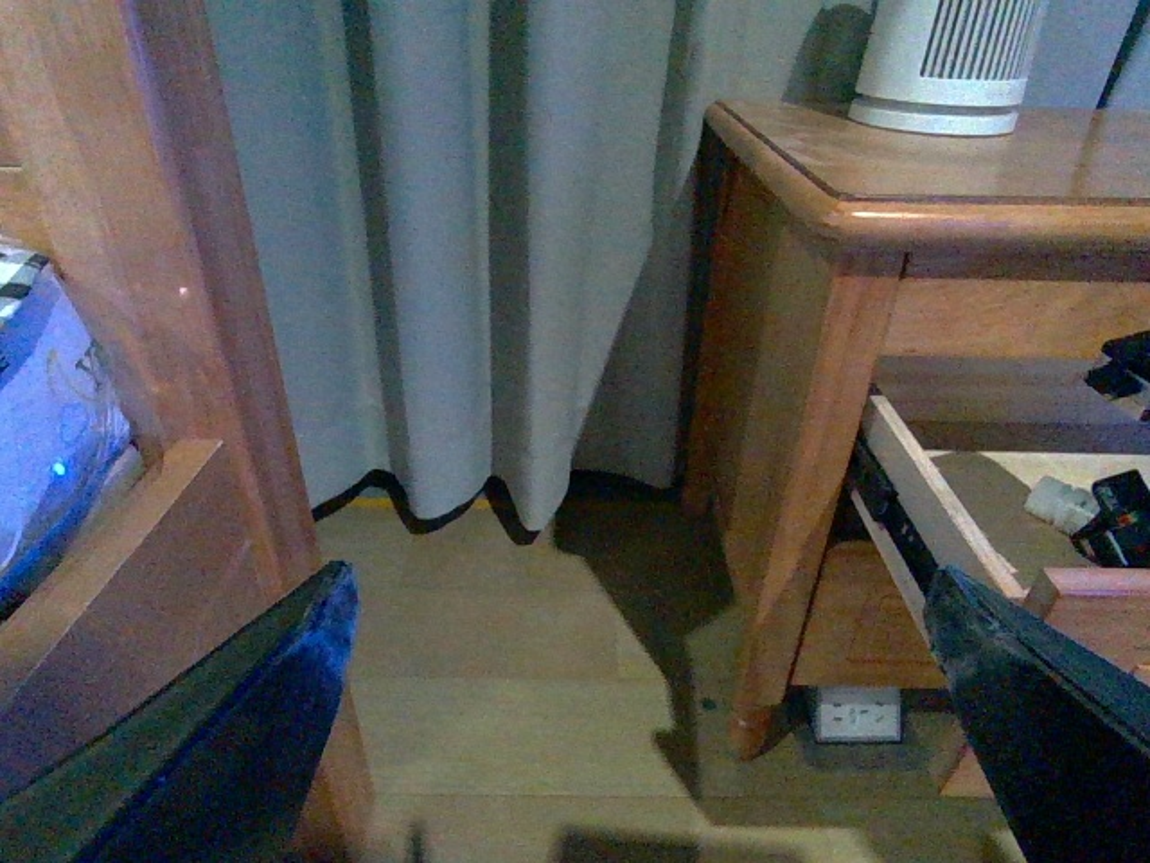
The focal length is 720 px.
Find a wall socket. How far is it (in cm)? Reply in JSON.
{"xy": [858, 714], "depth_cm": 65.0}
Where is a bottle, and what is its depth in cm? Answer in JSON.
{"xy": [1061, 509], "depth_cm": 39.5}
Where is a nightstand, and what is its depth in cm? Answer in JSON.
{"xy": [863, 200], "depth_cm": 37.4}
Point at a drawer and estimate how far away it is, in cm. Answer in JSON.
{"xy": [935, 522], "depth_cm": 34.5}
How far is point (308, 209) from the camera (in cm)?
69.6
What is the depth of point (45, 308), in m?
0.29
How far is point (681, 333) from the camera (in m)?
0.81
